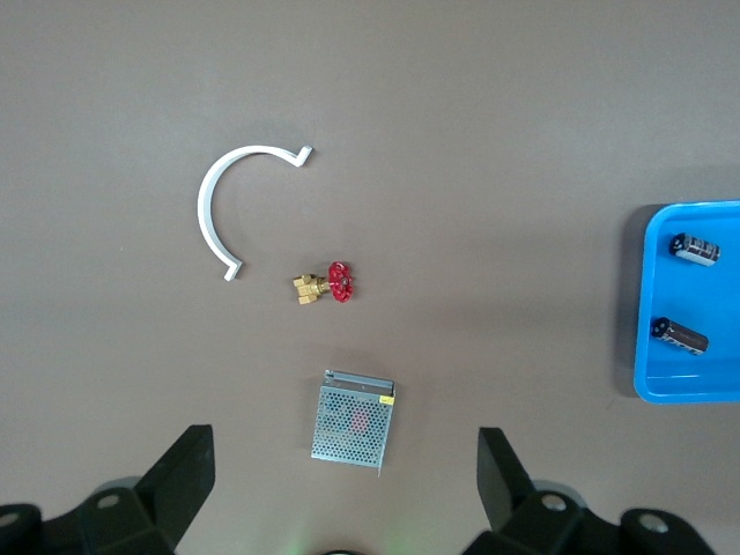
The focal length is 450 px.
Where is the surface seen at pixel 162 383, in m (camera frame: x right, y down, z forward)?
(-0.304, 0.145, 0.640)

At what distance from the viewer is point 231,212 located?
1.917 ft

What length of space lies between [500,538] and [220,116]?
58.0 centimetres

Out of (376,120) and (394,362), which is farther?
(394,362)

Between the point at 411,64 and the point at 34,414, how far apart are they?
2.374ft

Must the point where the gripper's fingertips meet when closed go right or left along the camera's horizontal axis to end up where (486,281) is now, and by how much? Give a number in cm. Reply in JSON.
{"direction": "right", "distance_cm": 15.9}

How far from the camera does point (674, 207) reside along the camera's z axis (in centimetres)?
53.2

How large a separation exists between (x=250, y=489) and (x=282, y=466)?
0.07 m

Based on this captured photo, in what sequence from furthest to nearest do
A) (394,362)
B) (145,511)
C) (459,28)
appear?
(394,362), (459,28), (145,511)

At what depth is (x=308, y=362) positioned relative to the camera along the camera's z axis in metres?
0.63

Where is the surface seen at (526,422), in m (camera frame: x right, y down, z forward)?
(0.218, 0.200, 0.636)

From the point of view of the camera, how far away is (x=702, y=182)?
55.7cm

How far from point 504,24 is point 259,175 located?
0.35 meters

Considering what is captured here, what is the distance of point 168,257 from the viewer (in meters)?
0.60

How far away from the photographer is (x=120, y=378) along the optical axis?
25.23 inches

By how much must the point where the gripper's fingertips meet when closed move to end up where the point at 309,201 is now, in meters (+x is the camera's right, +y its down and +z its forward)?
(-0.073, -0.166, 0.414)

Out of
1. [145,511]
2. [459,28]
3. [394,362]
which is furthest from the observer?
[394,362]

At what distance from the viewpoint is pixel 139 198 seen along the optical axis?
1.915ft

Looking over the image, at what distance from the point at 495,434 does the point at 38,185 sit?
26.61 inches

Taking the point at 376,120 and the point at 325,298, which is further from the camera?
the point at 325,298

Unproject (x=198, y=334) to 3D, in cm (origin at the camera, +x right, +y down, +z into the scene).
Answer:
(-24.4, 7.3, 62.3)

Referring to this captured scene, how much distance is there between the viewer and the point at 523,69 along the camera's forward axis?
536mm

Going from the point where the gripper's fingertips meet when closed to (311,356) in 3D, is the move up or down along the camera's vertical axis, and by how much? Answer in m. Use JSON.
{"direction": "down", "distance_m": 0.041}

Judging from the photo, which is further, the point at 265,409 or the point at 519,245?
the point at 265,409

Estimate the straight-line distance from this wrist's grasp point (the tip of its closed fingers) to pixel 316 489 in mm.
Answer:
569

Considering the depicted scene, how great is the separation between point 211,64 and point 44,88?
215 millimetres

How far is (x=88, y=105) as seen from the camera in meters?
0.56
